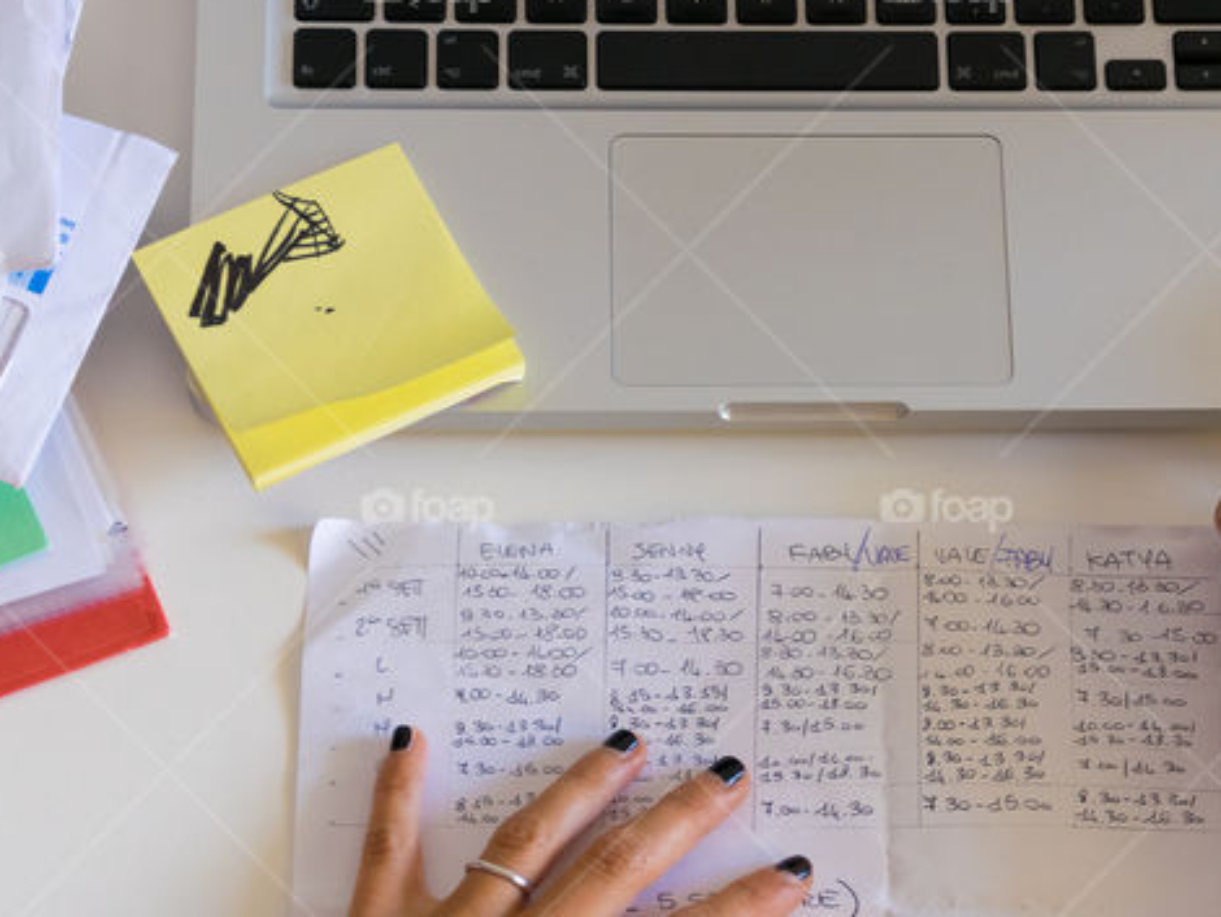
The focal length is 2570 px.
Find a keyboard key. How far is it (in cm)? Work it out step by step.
Position in the image: (770, 61)
Opposite edges: (598, 61), (939, 63)
Span in the image = sqrt((939 - 598)**2 + (63 - 61)**2) = 341 px
Actual span ~ 9.0 cm
Distance from the camera = focal length * actual span / span in the image = 2570 * 9.0 / 341 = 67.8 cm
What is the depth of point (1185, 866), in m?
0.652
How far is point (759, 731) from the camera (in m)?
0.660
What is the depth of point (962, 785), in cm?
65.8
